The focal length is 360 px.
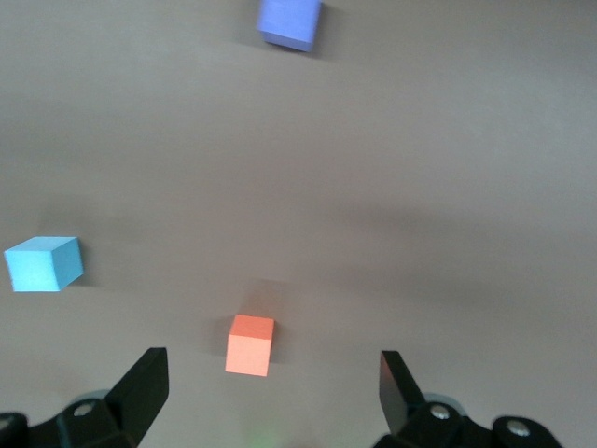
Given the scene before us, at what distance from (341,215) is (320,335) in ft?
0.663

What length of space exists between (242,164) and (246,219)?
0.261 feet

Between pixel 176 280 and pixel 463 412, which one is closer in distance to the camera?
pixel 176 280

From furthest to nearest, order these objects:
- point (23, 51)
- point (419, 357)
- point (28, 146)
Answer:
1. point (419, 357)
2. point (28, 146)
3. point (23, 51)

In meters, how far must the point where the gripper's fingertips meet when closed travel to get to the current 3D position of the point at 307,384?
0.490

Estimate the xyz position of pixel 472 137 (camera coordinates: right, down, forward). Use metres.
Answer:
(0.235, -0.120, 0.492)

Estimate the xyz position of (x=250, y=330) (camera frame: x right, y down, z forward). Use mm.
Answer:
(-75, 156, 533)

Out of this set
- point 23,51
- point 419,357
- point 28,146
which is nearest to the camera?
point 23,51

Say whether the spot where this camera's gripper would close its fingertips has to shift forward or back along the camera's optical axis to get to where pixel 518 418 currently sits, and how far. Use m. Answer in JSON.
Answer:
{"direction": "back", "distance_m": 0.066}

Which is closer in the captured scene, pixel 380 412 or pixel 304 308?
pixel 304 308

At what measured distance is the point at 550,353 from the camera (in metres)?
0.592

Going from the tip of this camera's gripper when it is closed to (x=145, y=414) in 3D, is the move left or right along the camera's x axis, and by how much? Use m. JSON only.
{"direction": "left", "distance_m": 0.045}

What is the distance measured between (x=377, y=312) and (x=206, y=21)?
0.475 meters

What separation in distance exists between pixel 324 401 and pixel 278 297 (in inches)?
8.42

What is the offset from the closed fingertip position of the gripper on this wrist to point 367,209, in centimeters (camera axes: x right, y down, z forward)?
(10.7, -8.3, 35.7)

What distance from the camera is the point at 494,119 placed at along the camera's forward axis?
1.592 feet

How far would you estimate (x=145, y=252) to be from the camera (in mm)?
538

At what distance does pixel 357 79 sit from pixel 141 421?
451 mm

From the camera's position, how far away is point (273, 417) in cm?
62.8

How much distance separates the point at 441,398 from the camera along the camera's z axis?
61.7cm

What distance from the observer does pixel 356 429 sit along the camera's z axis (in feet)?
2.086

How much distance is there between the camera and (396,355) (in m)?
0.138

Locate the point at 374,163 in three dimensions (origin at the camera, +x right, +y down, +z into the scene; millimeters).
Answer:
(102, -86, 502)

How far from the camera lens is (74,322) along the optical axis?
22.49 inches

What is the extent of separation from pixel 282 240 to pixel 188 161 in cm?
17.3

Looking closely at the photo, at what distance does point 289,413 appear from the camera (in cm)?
62.5

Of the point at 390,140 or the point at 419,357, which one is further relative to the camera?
the point at 419,357
